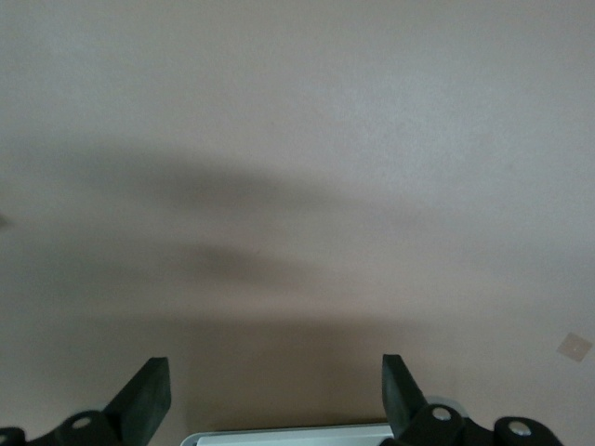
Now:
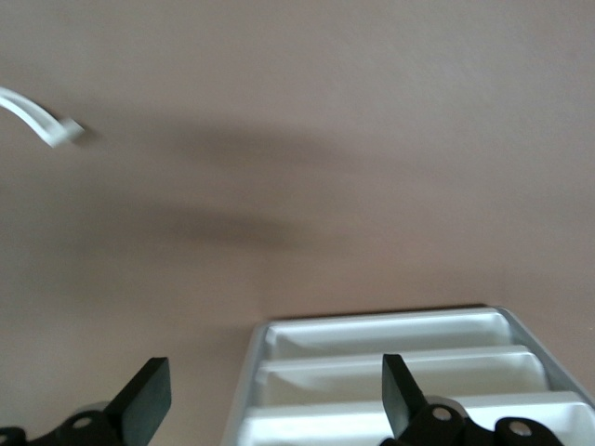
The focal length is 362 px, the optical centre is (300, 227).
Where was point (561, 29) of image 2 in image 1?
[496, 145]
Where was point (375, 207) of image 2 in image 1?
[313, 312]
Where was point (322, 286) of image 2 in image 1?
[255, 395]
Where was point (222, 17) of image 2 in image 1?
[153, 111]
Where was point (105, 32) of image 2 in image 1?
[25, 117]
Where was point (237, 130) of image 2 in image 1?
[164, 225]
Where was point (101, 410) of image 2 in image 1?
on the gripper
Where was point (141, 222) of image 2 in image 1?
[51, 318]
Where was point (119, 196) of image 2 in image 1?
[27, 288]
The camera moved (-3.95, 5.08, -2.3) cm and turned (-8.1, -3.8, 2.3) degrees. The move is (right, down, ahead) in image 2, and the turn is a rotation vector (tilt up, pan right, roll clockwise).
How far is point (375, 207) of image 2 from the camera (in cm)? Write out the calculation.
In image 1: (313, 312)
Lens distortion: small
With the camera's turn undone = (313, 312) rotated by (8.1, 3.8, -2.3) degrees = (339, 259)
Disparity in y = 259 − 207 = 52 px
Pixels from centre = 259 − 227 = 32 px
Depth = (focal length × move down − pixels from centre × move ahead) ÷ disparity = (362 × 5.08 − 32 × (-2.3)) ÷ 52 = (1838.96 − (-73.6)) ÷ 52 = 1912.56 ÷ 52 = 36.8 cm
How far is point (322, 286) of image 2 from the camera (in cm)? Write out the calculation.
In image 1: (255, 395)
Lens distortion: small
With the camera's turn undone = (255, 395) rotated by (8.1, 3.8, -2.3) degrees = (286, 337)
Disparity in y = 337 − 286 = 51 px
Pixels from centre = 337 − 227 = 110 px
Depth = (focal length × move down − pixels from centre × move ahead) ÷ disparity = (362 × 5.08 − 110 × (-2.3)) ÷ 51 = (1838.96 − (-253)) ÷ 51 = 2091.96 ÷ 51 = 41.0 cm
